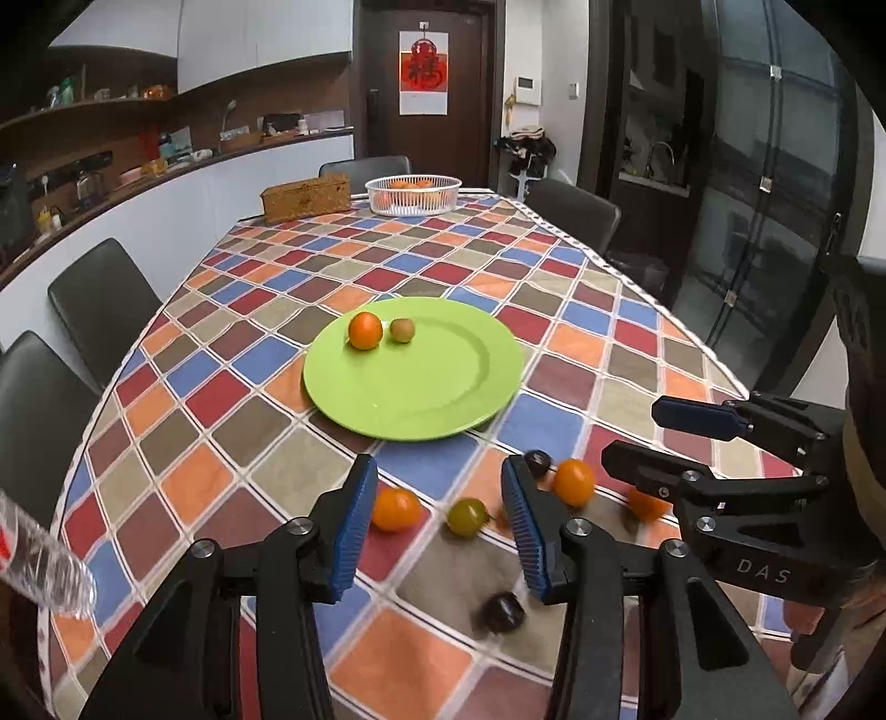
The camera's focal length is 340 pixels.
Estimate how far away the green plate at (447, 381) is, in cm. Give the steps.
Physical span ≈ 21.2 cm
Edges: (304, 364), (521, 372)
Span in pixels = √((521 − 304)² + (372 − 364)²) = 217 px
Depth = focal length × physical span / span in pixels = 340 × 21.2 / 217 = 33.2 cm
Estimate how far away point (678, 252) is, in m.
1.162
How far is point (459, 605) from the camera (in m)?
0.180
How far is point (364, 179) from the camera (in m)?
1.094
